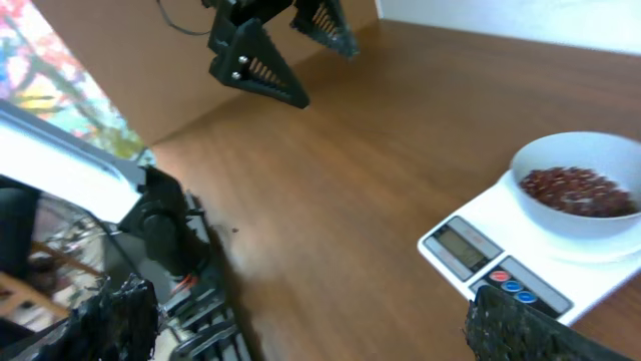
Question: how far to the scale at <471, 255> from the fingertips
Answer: 313 mm

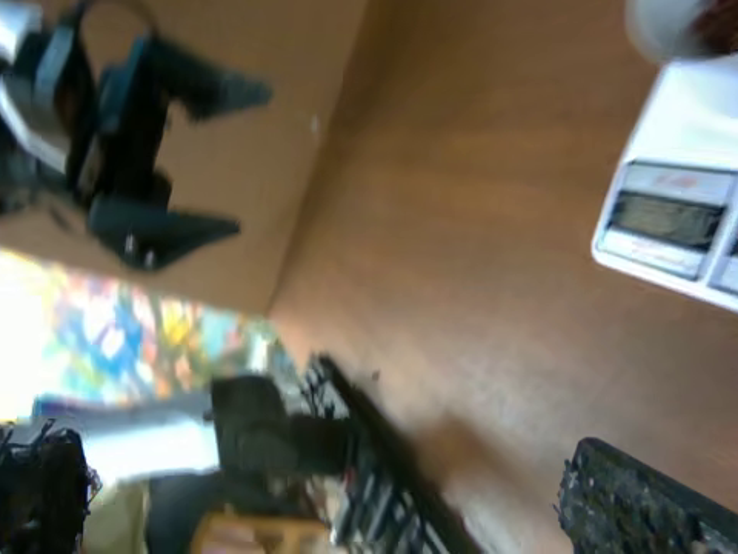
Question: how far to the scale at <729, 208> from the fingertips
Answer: 250 mm

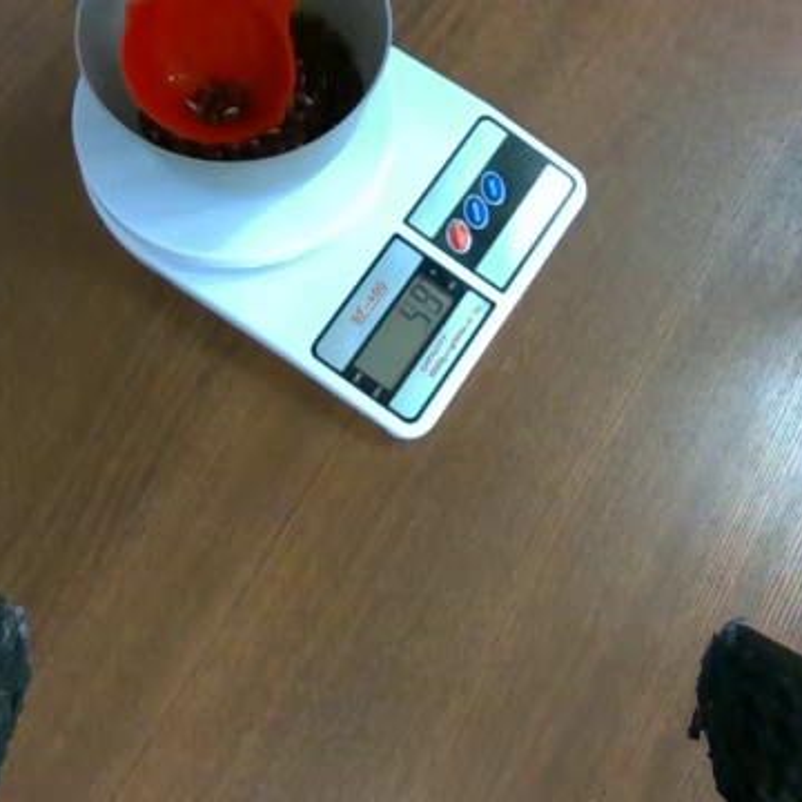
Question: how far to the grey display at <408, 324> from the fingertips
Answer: 235 mm

